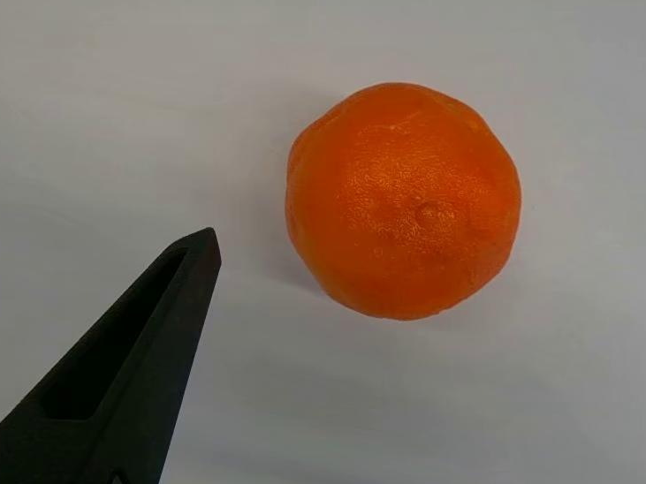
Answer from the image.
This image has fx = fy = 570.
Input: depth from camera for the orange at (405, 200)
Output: 5.6 inches
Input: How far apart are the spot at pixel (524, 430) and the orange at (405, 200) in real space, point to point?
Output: 6.1 inches
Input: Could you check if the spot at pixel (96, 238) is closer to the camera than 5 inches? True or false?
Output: false
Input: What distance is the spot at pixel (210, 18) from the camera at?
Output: 9.2 inches
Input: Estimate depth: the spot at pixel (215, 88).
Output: 9.2 inches
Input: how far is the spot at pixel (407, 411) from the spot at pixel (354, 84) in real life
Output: 5.5 inches
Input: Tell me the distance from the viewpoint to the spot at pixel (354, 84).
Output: 9.3 inches
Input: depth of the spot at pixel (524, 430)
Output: 9.5 inches
